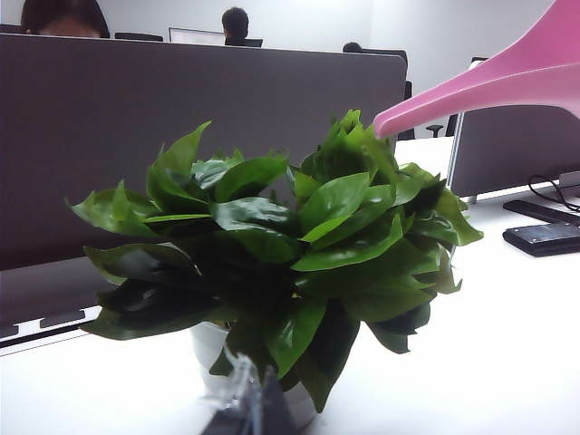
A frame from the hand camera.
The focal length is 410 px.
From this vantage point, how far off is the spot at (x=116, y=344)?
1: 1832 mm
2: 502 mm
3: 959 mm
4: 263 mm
2
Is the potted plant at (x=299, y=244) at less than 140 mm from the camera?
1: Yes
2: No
2
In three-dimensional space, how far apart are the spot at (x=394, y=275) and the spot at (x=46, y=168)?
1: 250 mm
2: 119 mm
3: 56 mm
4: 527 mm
4
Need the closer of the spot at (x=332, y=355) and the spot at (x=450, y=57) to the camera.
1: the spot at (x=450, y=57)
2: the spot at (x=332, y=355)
2
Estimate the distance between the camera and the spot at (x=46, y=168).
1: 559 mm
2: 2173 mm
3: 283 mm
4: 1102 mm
1
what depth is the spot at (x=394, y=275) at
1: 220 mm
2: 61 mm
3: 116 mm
1
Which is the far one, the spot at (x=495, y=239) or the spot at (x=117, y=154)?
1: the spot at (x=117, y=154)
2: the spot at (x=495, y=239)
2
